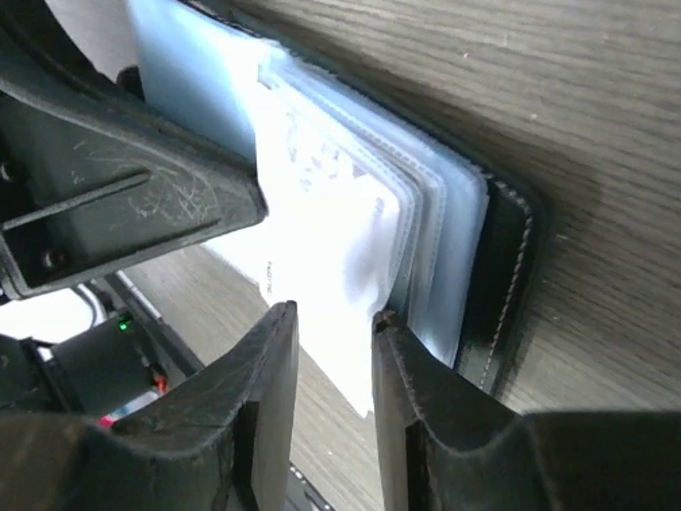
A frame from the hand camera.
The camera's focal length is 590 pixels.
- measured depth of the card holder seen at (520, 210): 112 millimetres
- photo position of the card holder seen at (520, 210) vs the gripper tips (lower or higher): Higher
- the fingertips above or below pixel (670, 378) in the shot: Above
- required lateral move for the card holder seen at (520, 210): Right
